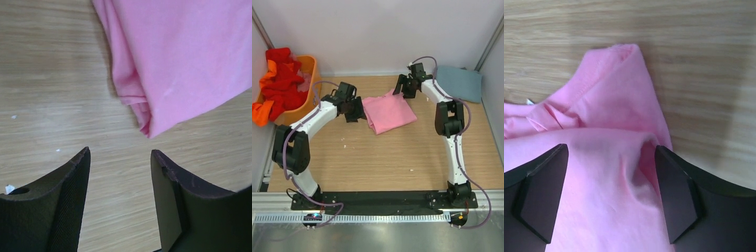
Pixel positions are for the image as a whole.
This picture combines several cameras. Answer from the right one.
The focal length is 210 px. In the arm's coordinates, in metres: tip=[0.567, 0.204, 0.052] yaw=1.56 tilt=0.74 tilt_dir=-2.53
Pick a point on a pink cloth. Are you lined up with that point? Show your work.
Pink cloth: pixel (602, 102)
Going straight down, the gripper lands at: (610, 148)
Gap right in the picture ≈ -0.014 m
Gap up in the picture ≈ 0.030 m
Picture right, in the arm's axes = (cos(yaw), sin(yaw)) = (cos(1.56), sin(1.56)) = (0.011, 1.000)
Picture up, in the arm's axes = (-sin(yaw), cos(yaw)) = (-1.000, 0.011)
Move = gap right × picture right + gap up × picture up = -0.014 × (0.011, 1.000) + 0.030 × (-1.000, 0.011) = (-0.030, -0.014) m
New position = tip + move = (0.567, 0.204) + (-0.030, -0.014) = (0.537, 0.190) m
Length of the move = √((-0.030)² + (-0.014)²) = 0.033 m
Lined up (within 0.02 m)? 0.033 ≥ 0.02, so no
